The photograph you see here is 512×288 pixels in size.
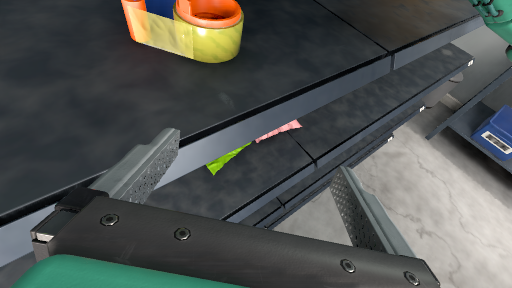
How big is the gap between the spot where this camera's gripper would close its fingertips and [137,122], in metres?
0.142

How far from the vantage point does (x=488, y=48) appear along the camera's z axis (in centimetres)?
204.7

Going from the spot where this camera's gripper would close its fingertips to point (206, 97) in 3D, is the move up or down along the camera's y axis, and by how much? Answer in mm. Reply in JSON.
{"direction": "up", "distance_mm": 65}

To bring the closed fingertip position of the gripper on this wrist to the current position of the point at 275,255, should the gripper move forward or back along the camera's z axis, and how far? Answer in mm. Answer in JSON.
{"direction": "back", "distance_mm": 96}

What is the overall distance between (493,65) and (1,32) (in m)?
3.043

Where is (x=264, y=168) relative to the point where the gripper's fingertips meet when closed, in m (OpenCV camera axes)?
(0.022, 0.057, 0.486)

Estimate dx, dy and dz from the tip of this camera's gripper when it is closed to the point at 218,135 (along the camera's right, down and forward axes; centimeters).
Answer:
(-4.1, -2.0, 8.1)

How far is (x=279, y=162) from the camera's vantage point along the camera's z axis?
2.200 feet

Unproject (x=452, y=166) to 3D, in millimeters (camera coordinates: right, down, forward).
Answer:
(1642, 188, 1955)

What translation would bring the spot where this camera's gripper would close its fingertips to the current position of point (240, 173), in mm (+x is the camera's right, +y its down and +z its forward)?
(-43, 68, 464)

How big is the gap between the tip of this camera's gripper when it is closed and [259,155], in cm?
50.9

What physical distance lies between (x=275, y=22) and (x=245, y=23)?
0.055 meters

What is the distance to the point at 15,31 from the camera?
0.279m

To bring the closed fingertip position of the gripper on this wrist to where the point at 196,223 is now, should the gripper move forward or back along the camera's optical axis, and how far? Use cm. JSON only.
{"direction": "back", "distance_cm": 9.2}

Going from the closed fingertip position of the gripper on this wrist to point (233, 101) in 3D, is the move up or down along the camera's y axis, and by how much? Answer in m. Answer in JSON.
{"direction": "up", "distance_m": 0.061}

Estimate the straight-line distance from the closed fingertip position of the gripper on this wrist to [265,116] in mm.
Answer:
120

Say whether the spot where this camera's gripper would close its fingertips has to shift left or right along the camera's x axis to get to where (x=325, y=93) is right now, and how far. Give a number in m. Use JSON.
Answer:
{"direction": "right", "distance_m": 0.096}

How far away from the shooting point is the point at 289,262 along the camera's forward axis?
6.7 cm

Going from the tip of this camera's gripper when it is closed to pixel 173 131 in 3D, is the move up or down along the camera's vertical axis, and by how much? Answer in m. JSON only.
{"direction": "up", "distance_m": 0.019}

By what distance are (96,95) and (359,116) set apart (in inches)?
31.87
